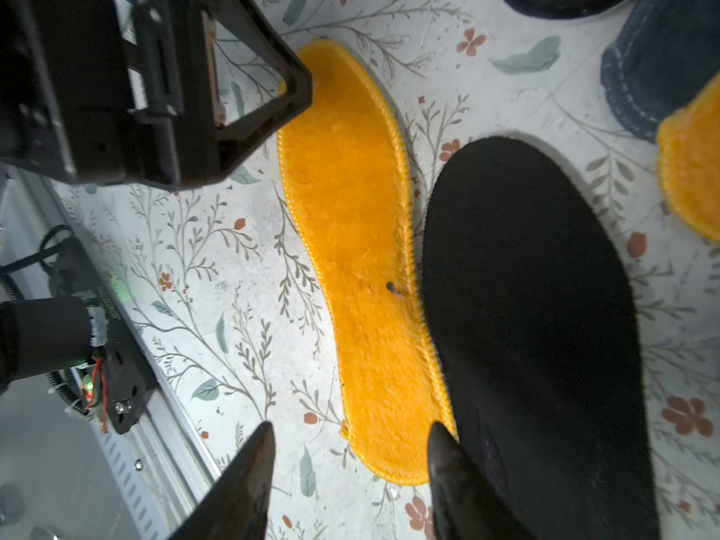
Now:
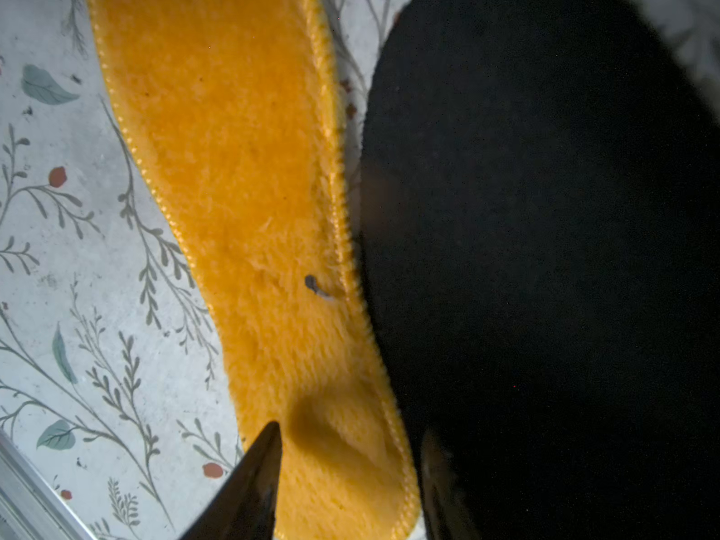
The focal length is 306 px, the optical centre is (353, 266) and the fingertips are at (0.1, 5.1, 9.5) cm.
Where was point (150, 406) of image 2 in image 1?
[274, 370]
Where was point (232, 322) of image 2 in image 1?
[342, 310]
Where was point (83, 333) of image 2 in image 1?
[237, 319]
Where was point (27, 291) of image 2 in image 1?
[207, 291]
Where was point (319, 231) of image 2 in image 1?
[396, 257]
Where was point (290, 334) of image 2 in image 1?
[375, 318]
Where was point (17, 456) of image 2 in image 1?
[175, 405]
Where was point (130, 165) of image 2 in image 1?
[285, 219]
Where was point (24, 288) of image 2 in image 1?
[205, 289]
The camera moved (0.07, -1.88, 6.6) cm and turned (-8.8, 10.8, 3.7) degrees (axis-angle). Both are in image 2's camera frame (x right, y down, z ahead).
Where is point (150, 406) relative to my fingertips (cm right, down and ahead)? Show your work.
In image 1: (274, 370)
Lens distortion: small
Corrected for the turn = (274, 370) rotated by (8.8, -10.8, -3.7) degrees = (219, 332)
Parallax in y = 332 - 406 = -74 px
Pixels from centre = 332 - 266 = 66 px
Depth = (focal length * move down - pixels from centre * move ahead) / parallax = (306 * (-1.88) - 66 * 6.6) / (-74) = (-575.28 - 435.6) / (-74) = -1010.88 / (-74) = 13.7 cm
Right of the camera: about -9.1 cm
Down from the camera: about 5.8 cm
Offset = (right, down, depth) - fingertips = (-9.1, 5.8, 13.7) - (0.1, 5.1, 9.5) = (-9.2, 0.7, 4.2) cm
Is that point where the fingertips would close? no
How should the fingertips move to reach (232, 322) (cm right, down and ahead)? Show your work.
In image 1: (342, 310)
Lens distortion: small
Corrected for the turn = (342, 310) rotated by (8.8, -10.8, -3.7) degrees = (285, 266)
Parallax in y = 266 - 322 = -56 px
Pixels from centre = 266 - 266 = 0 px
Depth = (focal length * move down - pixels from centre * move ahead) / parallax = (306 * (-1.88) - 0 * 6.6) / (-56) = (-575.28 - 0) / (-56) = -575.28 / (-56) = 10.3 cm
Right of the camera = (x - centre x) * depth / focal length = (232 - 353) * 10.3 / 306 = -4.1 cm
Down from the camera = (y - centre y) * depth / focal length = (322 - 266) * 10.3 / 306 = 1.9 cm
Offset = (right, down, depth) - fingertips = (-4.1, 1.9, 10.3) - (0.1, 5.1, 9.5) = (-4.2, -3.2, 0.8) cm
Is that point where the fingertips would close? no
